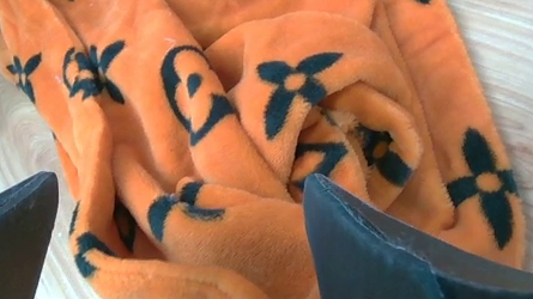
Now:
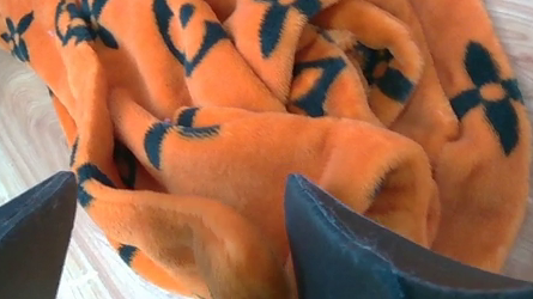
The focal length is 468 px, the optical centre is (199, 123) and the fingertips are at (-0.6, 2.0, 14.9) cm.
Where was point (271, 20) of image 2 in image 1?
[276, 104]
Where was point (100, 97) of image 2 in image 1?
[103, 160]
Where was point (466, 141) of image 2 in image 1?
[461, 230]
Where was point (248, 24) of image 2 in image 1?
[254, 103]
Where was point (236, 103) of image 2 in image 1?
[239, 182]
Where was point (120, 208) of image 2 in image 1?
[127, 278]
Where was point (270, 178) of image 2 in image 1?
[271, 267]
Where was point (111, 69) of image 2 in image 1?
[117, 126]
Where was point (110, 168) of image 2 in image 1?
[110, 234]
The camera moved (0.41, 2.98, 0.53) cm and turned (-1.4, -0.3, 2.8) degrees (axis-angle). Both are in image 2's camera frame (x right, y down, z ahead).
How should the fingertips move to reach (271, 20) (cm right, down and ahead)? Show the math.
Match in image 1: (276, 104)
Lens distortion: small
Corrected for the turn = (276, 104) rotated by (1.4, 0.3, -2.8) degrees = (277, 89)
Parallax in y = 89 - 20 = 69 px
Pixels from centre = 89 - 123 = -34 px
Depth = (focal length * move down - pixels from centre * move ahead) / parallax = (468 * 2.98 - (-34) * 0.53) / 69 = (1394.64 - (-18.02)) / 69 = 1412.66 / 69 = 20.5 cm
Right of the camera = (x - centre x) * depth / focal length = (271 - 199) * 20.5 / 468 = 3.2 cm
Down from the camera = (y - centre y) * depth / focal length = (20 - 123) * 20.5 / 468 = -4.5 cm
Offset = (right, down, depth) - fingertips = (3.2, -4.5, 20.5) - (-0.6, 2.0, 14.9) = (3.8, -6.5, 5.6) cm
Is that point where the fingertips would close? no
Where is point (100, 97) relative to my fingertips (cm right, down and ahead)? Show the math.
Match in image 1: (103, 160)
Lens distortion: small
Corrected for the turn = (103, 160) rotated by (1.4, 0.3, -2.8) degrees = (107, 153)
Parallax in y = 153 - 97 = 56 px
Pixels from centre = 153 - 123 = 30 px
Depth = (focal length * move down - pixels from centre * move ahead) / parallax = (468 * 2.98 - 30 * 0.53) / 56 = (1394.64 - 15.9) / 56 = 1378.74 / 56 = 24.6 cm
Right of the camera = (x - centre x) * depth / focal length = (100 - 199) * 24.6 / 468 = -5.2 cm
Down from the camera = (y - centre y) * depth / focal length = (97 - 123) * 24.6 / 468 = -1.4 cm
Offset = (right, down, depth) - fingertips = (-5.2, -1.4, 24.6) - (-0.6, 2.0, 14.9) = (-4.6, -3.4, 9.7) cm
Is that point where the fingertips would close? no
